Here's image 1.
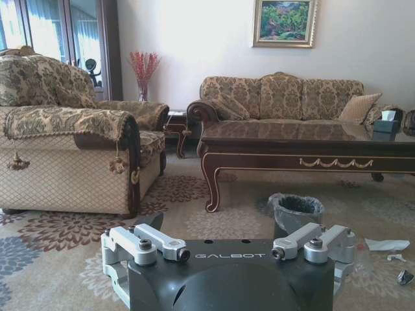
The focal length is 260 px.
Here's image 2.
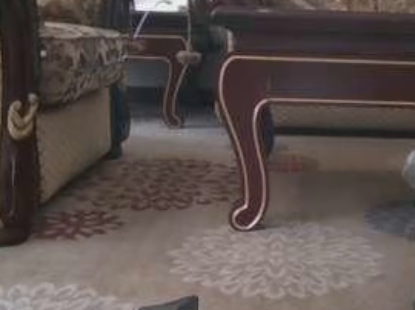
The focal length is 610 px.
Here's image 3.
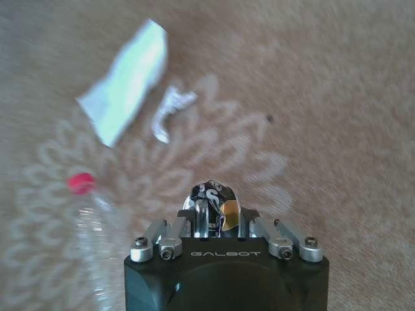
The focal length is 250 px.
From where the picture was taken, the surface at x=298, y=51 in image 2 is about 4.3 ft away.
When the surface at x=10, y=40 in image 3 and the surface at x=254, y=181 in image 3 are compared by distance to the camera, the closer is the surface at x=254, y=181 in image 3.
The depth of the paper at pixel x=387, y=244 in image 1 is 4.2 ft.
